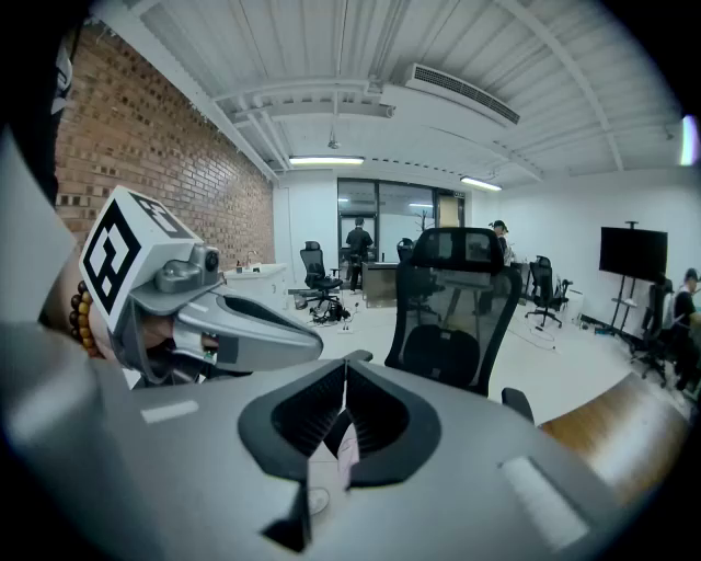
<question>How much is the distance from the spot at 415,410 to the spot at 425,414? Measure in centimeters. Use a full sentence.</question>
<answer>Taking depth into account, the spot at 415,410 and the spot at 425,414 are 0.5cm apart.</answer>
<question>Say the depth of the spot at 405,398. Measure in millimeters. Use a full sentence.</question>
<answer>In camera coordinates, the spot at 405,398 has a depth of 64mm.</answer>
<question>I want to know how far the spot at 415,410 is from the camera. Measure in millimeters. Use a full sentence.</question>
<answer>The spot at 415,410 appears at a camera distance of 55mm.</answer>
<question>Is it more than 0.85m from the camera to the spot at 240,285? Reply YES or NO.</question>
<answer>YES</answer>
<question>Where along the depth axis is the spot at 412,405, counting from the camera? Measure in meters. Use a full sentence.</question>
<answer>Measured from the camera, the spot at 412,405 is 0.059m away.</answer>
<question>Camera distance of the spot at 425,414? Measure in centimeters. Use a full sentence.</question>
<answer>The camera is separated from the spot at 425,414 by 5.2cm.</answer>
